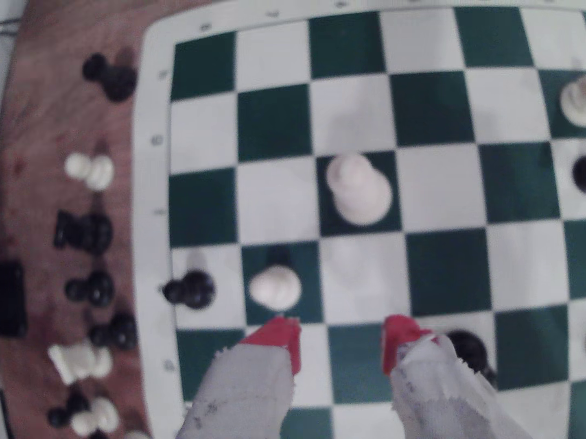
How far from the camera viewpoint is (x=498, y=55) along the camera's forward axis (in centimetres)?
21.6

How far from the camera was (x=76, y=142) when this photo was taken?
264 mm

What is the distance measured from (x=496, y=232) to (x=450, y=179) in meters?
0.032

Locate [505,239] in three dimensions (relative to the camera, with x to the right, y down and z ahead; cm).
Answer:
(9.3, 0.8, 20.6)

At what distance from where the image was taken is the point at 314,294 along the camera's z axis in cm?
22.3

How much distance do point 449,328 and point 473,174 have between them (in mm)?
70

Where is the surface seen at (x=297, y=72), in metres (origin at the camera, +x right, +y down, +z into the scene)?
(0.001, -0.072, 0.238)

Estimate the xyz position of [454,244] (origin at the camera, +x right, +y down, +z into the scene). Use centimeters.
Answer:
(7.0, 1.1, 21.1)

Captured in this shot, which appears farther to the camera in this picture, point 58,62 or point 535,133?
point 58,62

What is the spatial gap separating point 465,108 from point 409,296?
0.091 m

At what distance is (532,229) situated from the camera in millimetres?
204

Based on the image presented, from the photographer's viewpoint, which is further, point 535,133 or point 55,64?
point 55,64

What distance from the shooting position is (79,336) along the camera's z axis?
25.0cm

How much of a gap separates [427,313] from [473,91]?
4.15 inches

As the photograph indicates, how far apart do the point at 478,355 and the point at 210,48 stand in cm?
20.2

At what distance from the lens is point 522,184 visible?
0.207m

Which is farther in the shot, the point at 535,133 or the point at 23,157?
the point at 23,157

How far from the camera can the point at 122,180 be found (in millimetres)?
253

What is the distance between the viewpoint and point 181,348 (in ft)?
0.770

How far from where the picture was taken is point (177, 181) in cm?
24.4

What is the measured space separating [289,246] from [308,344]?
0.149 feet
